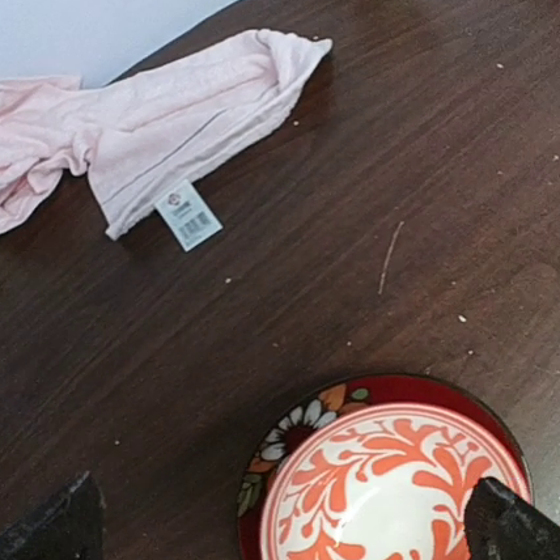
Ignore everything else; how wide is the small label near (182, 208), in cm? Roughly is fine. roughly 3cm
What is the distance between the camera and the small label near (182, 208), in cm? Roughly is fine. roughly 32cm
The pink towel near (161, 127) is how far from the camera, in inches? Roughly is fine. roughly 13in
